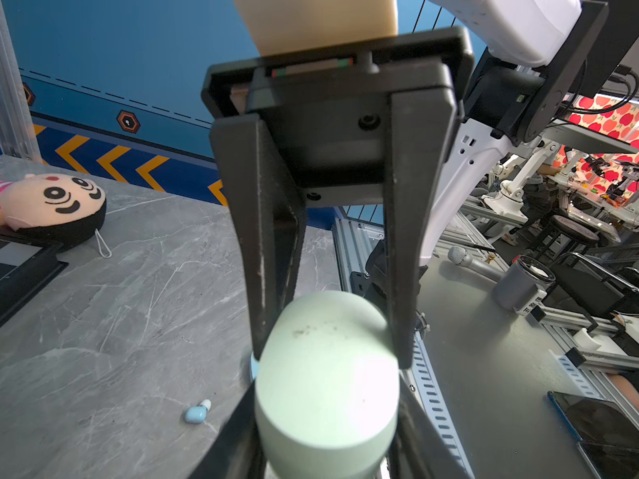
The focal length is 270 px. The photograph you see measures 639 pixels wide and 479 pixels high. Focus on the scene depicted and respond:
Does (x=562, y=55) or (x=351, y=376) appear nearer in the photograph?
(x=351, y=376)

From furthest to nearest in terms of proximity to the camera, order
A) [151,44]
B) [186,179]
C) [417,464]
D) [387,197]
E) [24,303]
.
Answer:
1. [186,179]
2. [151,44]
3. [24,303]
4. [387,197]
5. [417,464]

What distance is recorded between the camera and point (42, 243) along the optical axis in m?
0.380

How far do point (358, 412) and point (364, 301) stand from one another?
3.8 centimetres

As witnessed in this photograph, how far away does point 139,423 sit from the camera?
29.2 cm

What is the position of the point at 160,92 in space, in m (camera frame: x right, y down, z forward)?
(-0.335, -0.291, 0.573)

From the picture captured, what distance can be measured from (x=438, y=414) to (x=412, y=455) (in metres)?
0.407

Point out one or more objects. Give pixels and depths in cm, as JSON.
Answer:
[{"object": "grey cup", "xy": [522, 286], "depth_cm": 60.4}]

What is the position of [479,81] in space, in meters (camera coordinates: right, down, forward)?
(0.199, -0.182, 0.322)

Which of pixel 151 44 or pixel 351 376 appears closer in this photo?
pixel 351 376

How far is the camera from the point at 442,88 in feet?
0.273

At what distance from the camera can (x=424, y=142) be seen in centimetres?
8.1

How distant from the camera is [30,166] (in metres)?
0.553

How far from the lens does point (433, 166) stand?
0.081m

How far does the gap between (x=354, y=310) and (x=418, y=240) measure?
0.030 m

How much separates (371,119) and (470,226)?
1060 mm

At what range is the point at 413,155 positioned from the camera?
0.267 feet

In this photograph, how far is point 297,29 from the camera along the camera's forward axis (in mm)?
90
